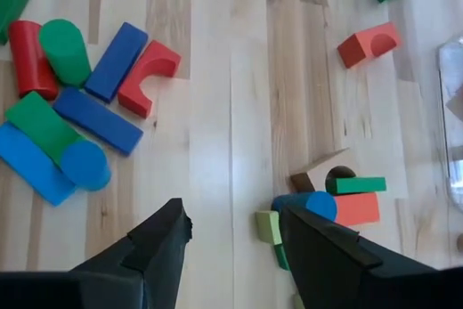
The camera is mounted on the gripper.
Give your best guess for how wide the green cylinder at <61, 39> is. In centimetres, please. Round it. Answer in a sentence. The green cylinder at <61, 39> is approximately 3 centimetres in width.
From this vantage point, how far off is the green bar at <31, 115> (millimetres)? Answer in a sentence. Relative to the camera, the green bar at <31, 115> sits at a depth of 231 millimetres.
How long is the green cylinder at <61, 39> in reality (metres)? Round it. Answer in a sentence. Physically, the green cylinder at <61, 39> is about 0.05 metres in length.
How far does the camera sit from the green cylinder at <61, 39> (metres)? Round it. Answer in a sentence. In camera coordinates, the green cylinder at <61, 39> has a depth of 0.21 metres.
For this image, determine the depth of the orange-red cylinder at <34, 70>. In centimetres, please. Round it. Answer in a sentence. The orange-red cylinder at <34, 70> lies at roughly 23 centimetres from the camera.
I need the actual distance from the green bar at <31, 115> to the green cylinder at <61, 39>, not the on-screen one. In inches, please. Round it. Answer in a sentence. The green bar at <31, 115> and the green cylinder at <61, 39> are 3 inches apart.
